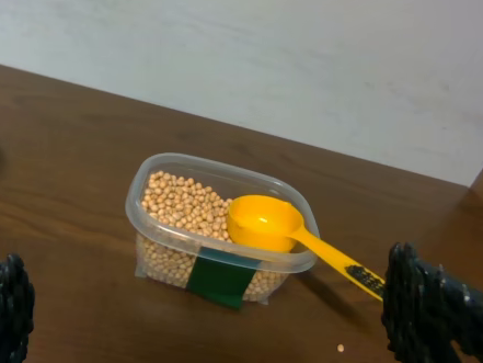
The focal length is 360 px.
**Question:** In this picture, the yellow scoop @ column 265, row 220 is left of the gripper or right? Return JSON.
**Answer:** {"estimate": "right"}

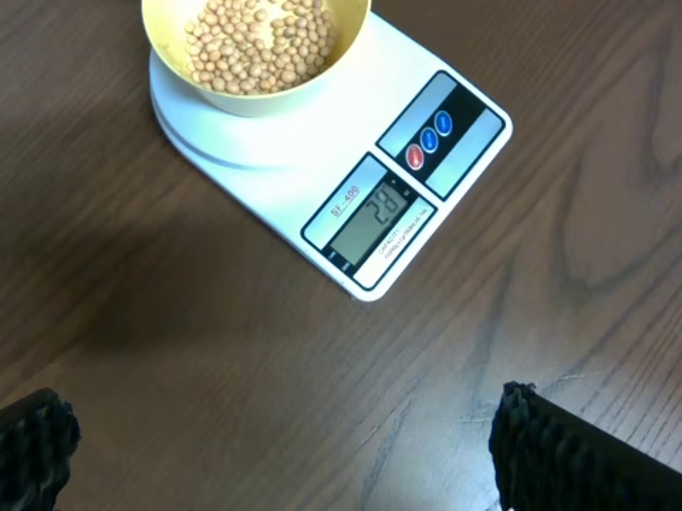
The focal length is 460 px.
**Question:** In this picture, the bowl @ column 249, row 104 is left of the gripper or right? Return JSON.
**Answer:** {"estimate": "left"}

